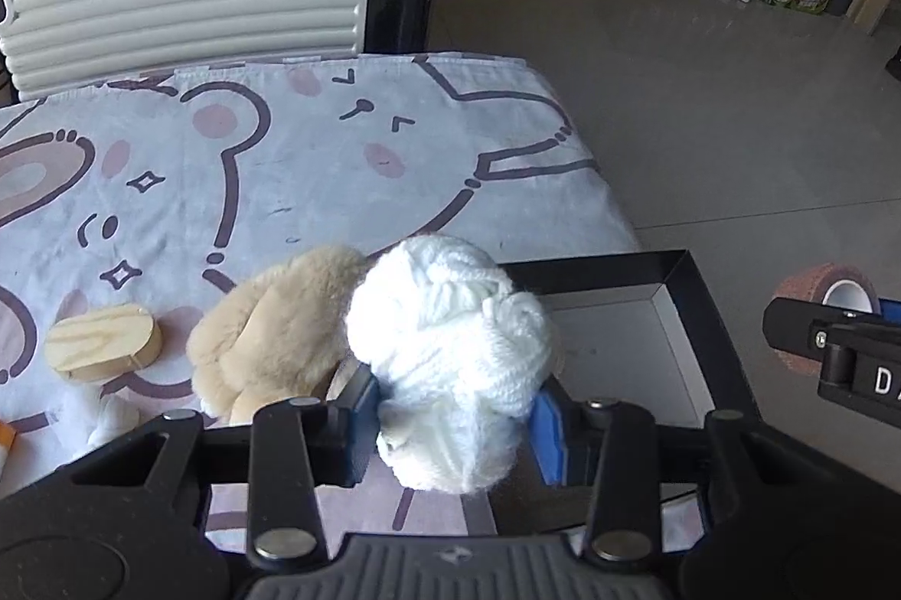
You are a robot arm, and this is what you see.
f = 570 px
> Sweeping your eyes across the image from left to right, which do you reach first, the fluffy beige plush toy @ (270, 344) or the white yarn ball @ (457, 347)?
the fluffy beige plush toy
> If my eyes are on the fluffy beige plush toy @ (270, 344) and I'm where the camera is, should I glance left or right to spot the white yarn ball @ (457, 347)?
right
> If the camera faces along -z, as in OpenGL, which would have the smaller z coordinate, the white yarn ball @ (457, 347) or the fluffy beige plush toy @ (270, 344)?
the fluffy beige plush toy
